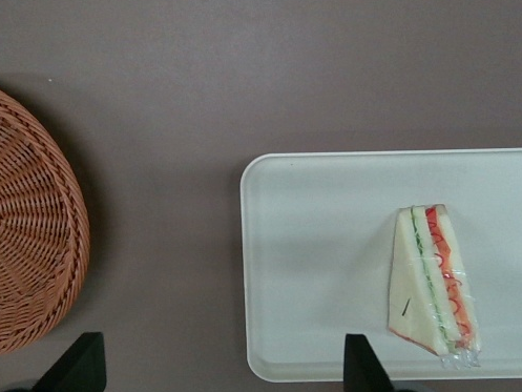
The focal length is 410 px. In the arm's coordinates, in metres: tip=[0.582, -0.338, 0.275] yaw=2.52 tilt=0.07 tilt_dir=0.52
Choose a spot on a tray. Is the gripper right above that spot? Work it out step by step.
Tray: pixel (316, 210)
Going straight down, the gripper lands at: (251, 200)
Error right in the picture ≈ 0.068 m
Error up in the picture ≈ -0.012 m
Picture right, in the arm's axes = (cos(yaw), sin(yaw)) = (cos(2.52), sin(2.52)) = (-0.813, 0.582)
Picture up, in the arm's axes = (-sin(yaw), cos(yaw)) = (-0.582, -0.813)
Move = error right × picture right + error up × picture up = 0.068 × (-0.813, 0.582) + (-0.012) × (-0.582, -0.813) = (-0.048, 0.049) m
New position = tip + move = (0.582, -0.338) + (-0.048, 0.049) = (0.534, -0.289) m
Distance to move = √((-0.048)² + 0.049²) = 0.069 m
Lined up (within 0.02 m)? 0.069 ≥ 0.02, so no
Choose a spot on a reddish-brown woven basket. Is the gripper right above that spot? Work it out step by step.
Reddish-brown woven basket: pixel (4, 228)
Going straight down, the gripper lands at: (251, 200)
Error right in the picture ≈ -0.260 m
Error up in the picture ≈ -0.025 m
Picture right, in the arm's axes = (cos(yaw), sin(yaw)) = (cos(2.52), sin(2.52)) = (-0.813, 0.582)
Picture up, in the arm's axes = (-sin(yaw), cos(yaw)) = (-0.582, -0.813)
Move = error right × picture right + error up × picture up = -0.260 × (-0.813, 0.582) + (-0.025) × (-0.582, -0.813) = (0.226, -0.131) m
New position = tip + move = (0.582, -0.338) + (0.226, -0.131) = (0.808, -0.469) m
Distance to move = √(0.226² + (-0.131)²) = 0.261 m
Lined up (within 0.02 m)? 0.261 ≥ 0.02, so no
